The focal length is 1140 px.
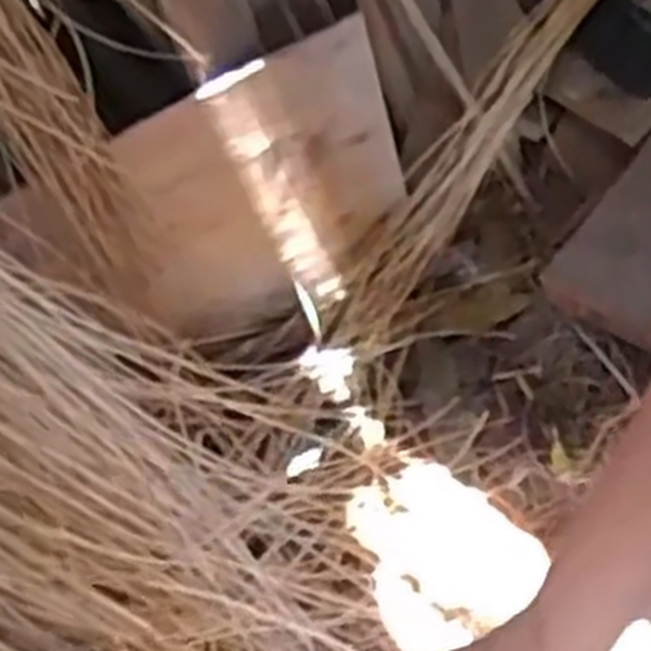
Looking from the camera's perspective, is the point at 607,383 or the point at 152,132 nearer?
the point at 152,132

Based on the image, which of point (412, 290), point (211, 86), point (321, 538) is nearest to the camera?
point (211, 86)

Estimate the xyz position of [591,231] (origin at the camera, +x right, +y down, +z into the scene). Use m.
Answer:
(0.303, -0.108, 1.272)

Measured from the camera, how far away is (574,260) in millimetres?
1276

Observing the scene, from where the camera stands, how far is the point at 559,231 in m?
1.45

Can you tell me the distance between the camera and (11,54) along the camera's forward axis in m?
1.08

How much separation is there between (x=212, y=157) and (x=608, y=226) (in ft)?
1.45

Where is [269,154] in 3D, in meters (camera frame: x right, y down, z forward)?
(-0.060, -0.190, 1.281)

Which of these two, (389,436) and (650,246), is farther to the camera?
(389,436)

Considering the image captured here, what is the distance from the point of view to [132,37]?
45.18 inches

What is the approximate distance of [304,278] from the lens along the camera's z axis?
1416mm

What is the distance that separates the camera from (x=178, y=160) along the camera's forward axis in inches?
48.16

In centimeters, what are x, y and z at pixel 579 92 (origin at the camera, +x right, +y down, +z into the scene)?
(30.9, -28.3, 136.1)

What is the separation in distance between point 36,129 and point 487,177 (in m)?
0.62

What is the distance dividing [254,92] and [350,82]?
11.6cm

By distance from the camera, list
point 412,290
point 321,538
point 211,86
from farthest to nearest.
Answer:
point 412,290 → point 321,538 → point 211,86

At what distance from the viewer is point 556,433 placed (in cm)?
135.4

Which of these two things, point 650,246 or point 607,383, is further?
point 607,383

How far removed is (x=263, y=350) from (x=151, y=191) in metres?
0.28

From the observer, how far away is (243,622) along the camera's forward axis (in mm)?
1155

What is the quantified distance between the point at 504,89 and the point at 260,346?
428mm

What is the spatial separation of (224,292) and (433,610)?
44.7cm

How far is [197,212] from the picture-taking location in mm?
1285
